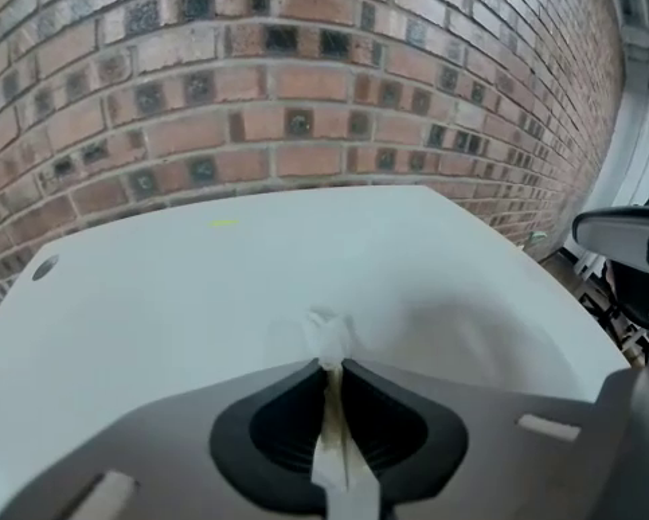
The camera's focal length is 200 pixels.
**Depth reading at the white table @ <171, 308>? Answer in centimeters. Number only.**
14.5

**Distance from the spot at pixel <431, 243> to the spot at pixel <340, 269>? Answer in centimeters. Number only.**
12.7

